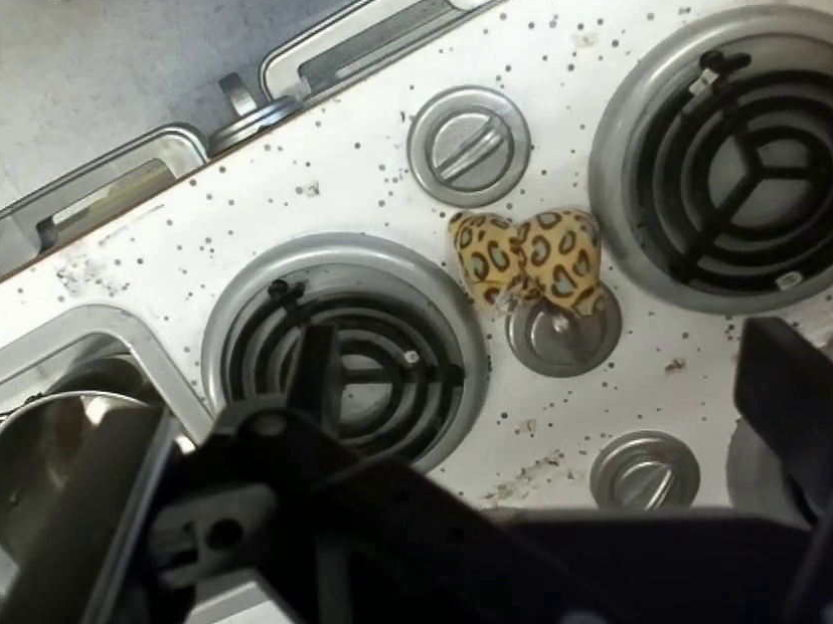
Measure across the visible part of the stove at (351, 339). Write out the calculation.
True span ≈ 12.9 cm
Opposite edges: (220, 297), (486, 383)
Apparent span = √((486 − 220)² + (383 − 297)²) = 280 px
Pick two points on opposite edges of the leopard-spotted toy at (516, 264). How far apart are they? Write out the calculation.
True span ≈ 5.7 cm
Opposite edges: (461, 266), (601, 261)
Apparent span = √((601 − 461)² + (266 − 261)²) = 140 px
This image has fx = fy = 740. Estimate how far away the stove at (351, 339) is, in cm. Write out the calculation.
Distance from the camera = focal length × true span ÷ apparent span = 740 × 12.9 ÷ 280 = 34.1 cm
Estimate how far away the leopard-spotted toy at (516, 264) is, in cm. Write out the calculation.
Distance from the camera = focal length × true span ÷ apparent span = 740 × 5.7 ÷ 140 = 30.1 cm
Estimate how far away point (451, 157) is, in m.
0.313
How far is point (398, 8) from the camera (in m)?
0.424
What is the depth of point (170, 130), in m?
0.454
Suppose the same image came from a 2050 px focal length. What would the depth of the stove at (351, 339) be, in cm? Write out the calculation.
Distance from the camera = focal length × true span ÷ apparent span = 2050 × 12.9 ÷ 280 = 94.4 cm
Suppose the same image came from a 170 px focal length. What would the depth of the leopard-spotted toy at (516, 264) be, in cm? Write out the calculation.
Distance from the camera = focal length × true span ÷ apparent span = 170 × 5.7 ÷ 140 = 6.9 cm
